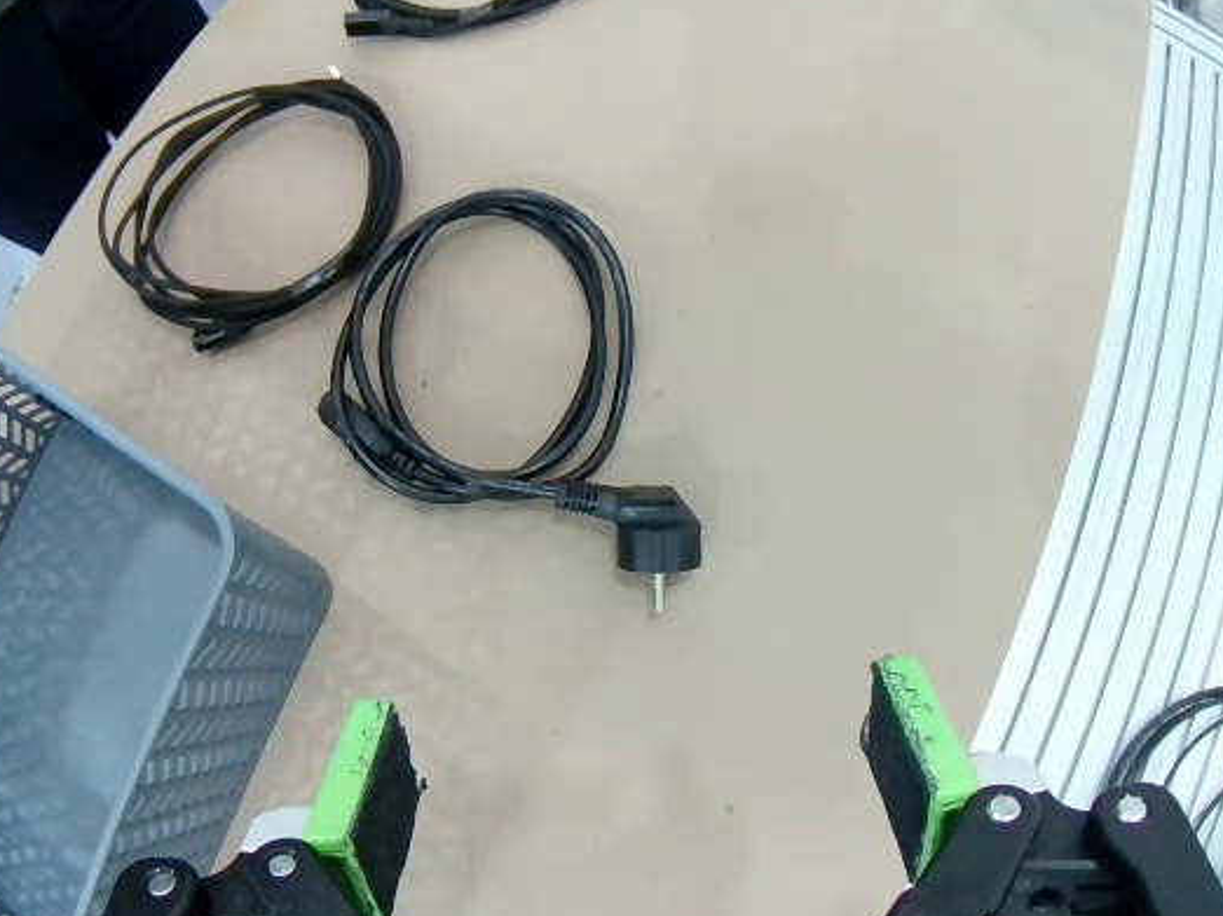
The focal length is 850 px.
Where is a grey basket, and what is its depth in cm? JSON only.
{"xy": [127, 626], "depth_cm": 37.4}
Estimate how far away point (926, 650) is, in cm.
37.6
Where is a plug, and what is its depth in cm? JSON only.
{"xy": [657, 544], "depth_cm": 35.5}
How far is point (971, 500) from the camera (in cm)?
39.5
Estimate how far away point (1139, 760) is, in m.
0.485
